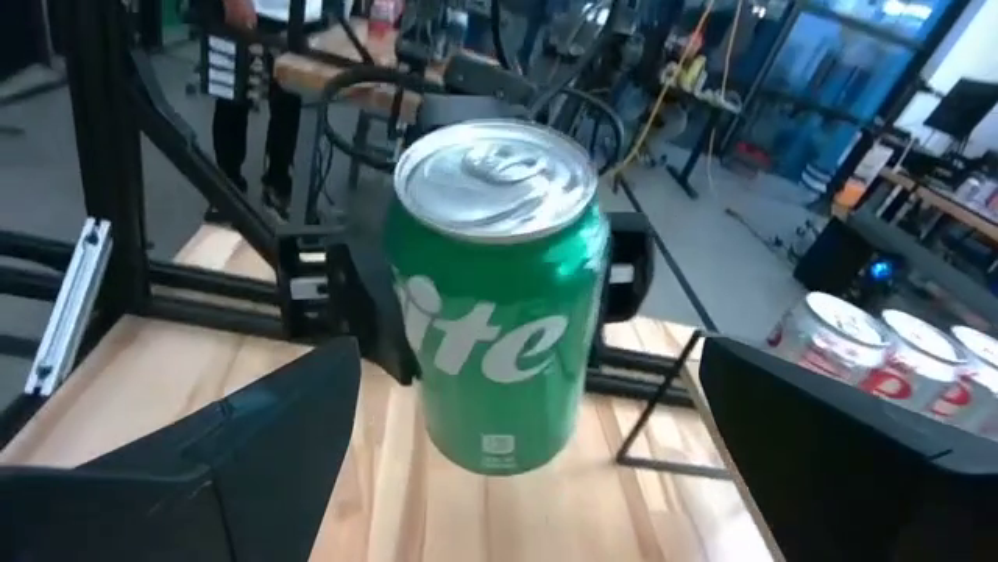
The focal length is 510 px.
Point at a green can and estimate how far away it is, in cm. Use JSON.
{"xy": [496, 228], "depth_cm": 13.9}
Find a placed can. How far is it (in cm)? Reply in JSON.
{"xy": [964, 406], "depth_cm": 35.9}
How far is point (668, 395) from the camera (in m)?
0.63
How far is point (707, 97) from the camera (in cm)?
373.4
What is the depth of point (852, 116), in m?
4.26
